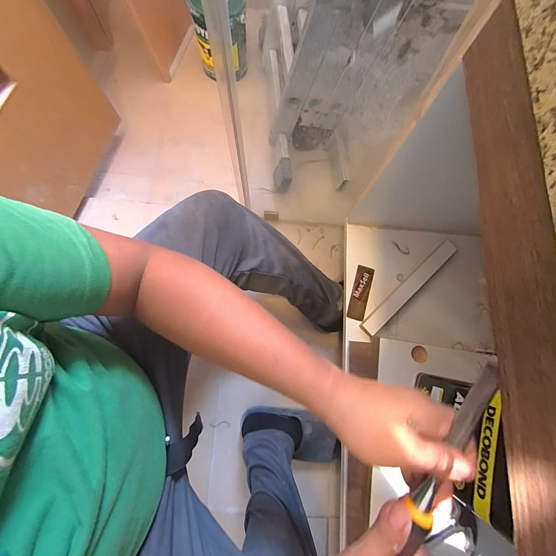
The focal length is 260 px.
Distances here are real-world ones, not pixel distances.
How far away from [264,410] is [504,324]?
57.5 cm

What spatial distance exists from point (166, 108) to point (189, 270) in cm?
94.1

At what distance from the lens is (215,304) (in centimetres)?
26.1

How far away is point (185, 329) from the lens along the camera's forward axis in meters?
0.257

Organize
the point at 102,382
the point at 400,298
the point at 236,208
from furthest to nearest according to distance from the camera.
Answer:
the point at 400,298
the point at 236,208
the point at 102,382

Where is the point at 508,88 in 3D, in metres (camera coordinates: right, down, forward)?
(0.193, -0.158, 0.219)

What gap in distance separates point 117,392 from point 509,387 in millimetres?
354

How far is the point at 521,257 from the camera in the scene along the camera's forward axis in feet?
0.653

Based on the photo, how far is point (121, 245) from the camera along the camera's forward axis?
0.254 meters

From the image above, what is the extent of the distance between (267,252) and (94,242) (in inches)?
12.70

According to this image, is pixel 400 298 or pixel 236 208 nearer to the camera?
pixel 236 208

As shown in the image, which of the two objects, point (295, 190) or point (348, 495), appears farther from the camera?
point (295, 190)

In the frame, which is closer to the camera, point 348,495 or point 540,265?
point 540,265

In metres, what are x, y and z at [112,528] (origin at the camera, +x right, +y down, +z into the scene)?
(-0.142, 0.216, 0.226)

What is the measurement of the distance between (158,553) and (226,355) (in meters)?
0.245

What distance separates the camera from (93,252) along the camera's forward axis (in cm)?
22.5

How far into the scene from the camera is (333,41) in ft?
1.852

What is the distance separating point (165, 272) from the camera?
0.264 m

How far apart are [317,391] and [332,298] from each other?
16.77 inches

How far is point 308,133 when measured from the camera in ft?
2.635

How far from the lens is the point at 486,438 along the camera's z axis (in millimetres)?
352

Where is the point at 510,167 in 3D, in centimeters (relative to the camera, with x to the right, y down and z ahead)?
(18.9, -9.0, 21.3)

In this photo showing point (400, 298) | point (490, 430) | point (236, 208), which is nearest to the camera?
point (490, 430)
